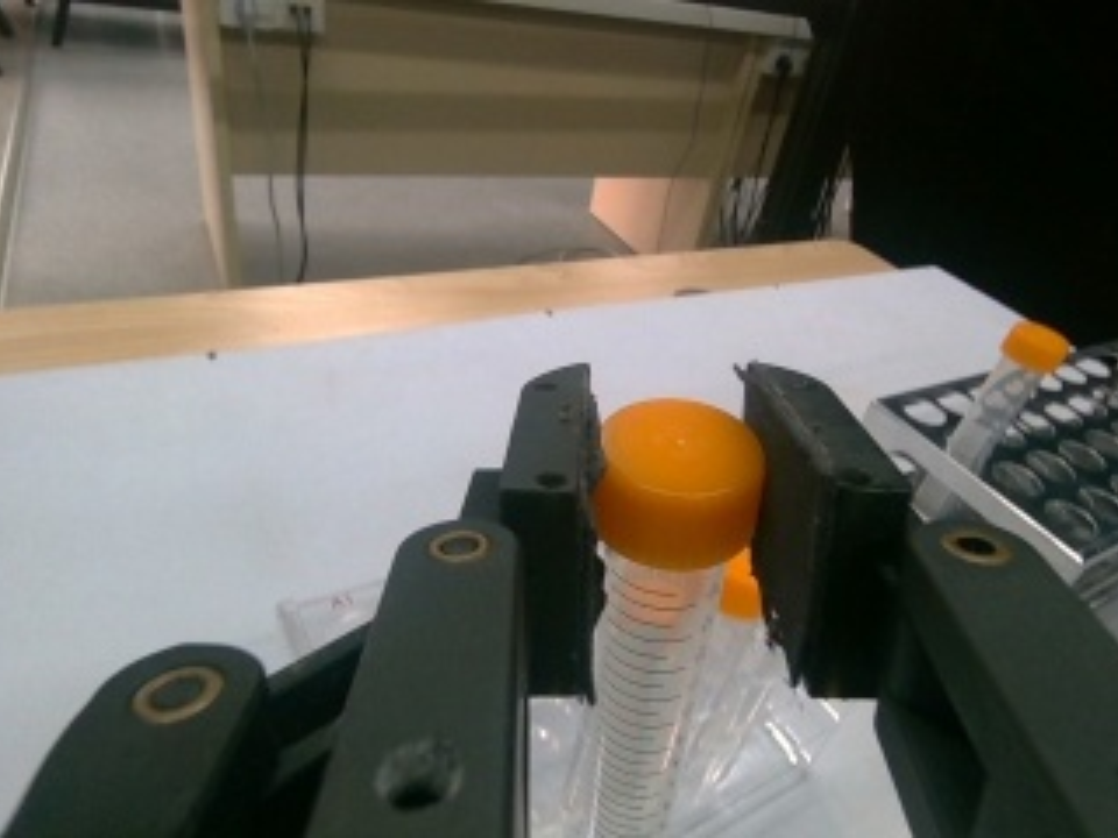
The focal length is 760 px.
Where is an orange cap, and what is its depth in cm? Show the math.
Pixel: (676, 497)
Edge pixels: (604, 476), (760, 493)
Size in the image = √((760 − 604)² + (493 − 476)²) = 157 px
Physical size ≈ 2.0 cm
Distance = focal length × physical size ÷ size in the image = 760 × 2.0 ÷ 157 = 9.7 cm
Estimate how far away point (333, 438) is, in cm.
35.6
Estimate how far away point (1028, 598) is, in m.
0.063
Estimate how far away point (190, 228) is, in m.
1.978
